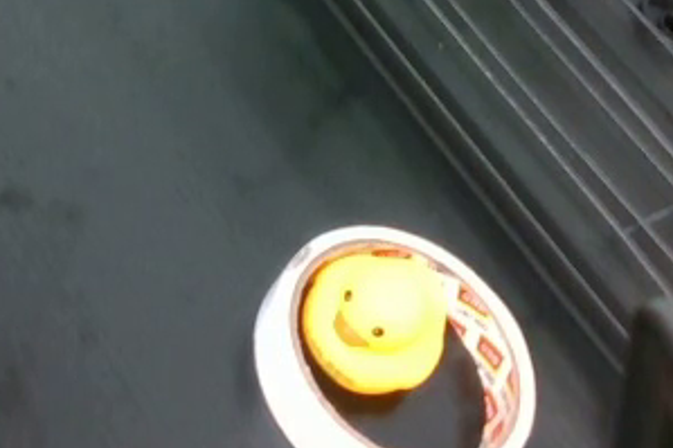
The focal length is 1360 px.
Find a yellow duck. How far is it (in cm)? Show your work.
Pixel: (374, 309)
Edge pixels: (302, 323), (444, 323)
Size in pixels = 444 - 302 = 142 px
True size ≈ 4.8 cm
Depth = focal length × true size / size in pixels = 1360 × 4.8 / 142 = 46.0 cm
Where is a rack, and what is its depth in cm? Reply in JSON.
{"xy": [669, 95], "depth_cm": 60.0}
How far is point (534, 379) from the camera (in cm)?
49.1
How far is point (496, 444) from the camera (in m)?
0.45
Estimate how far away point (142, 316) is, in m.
0.45
